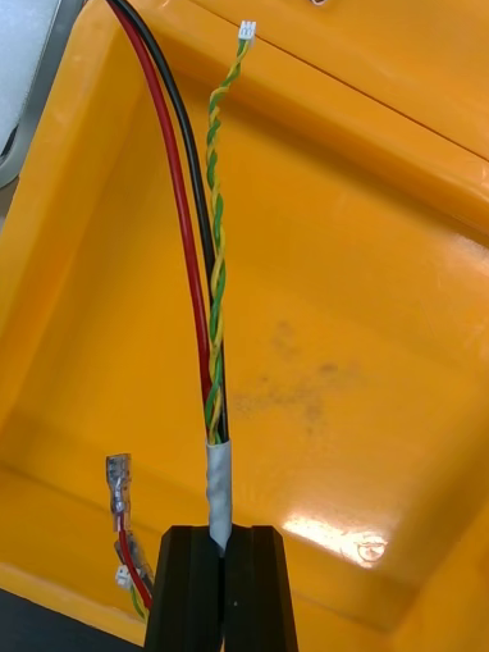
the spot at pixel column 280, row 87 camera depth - 197 mm
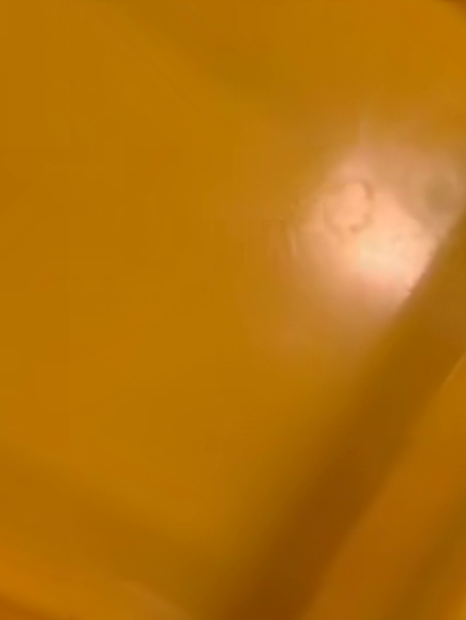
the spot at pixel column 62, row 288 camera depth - 298 mm
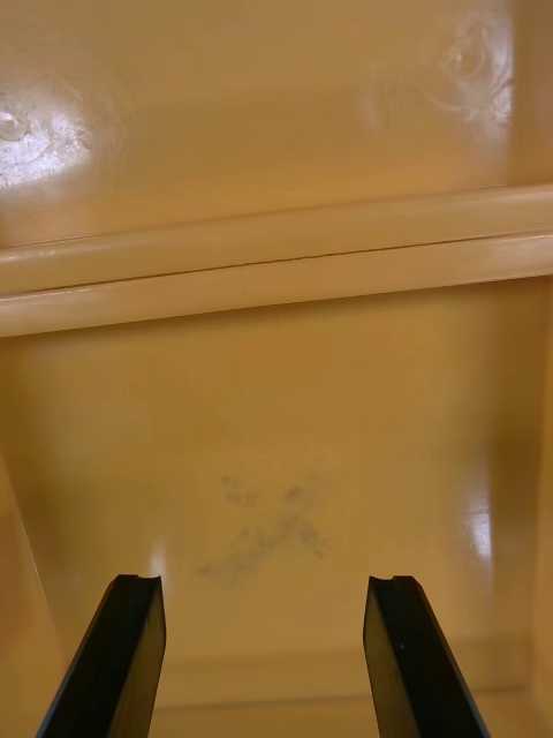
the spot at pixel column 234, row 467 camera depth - 252 mm
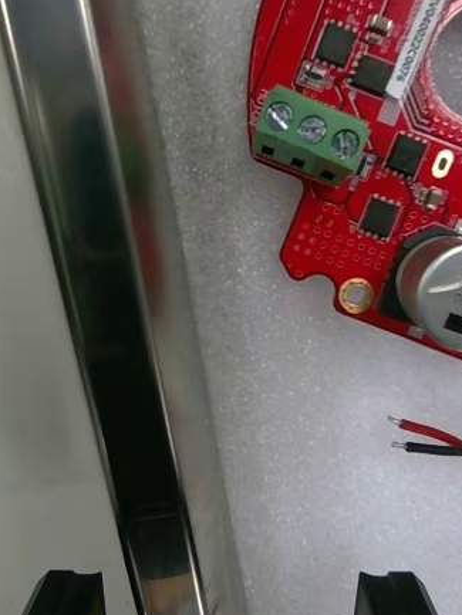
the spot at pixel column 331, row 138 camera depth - 84 mm
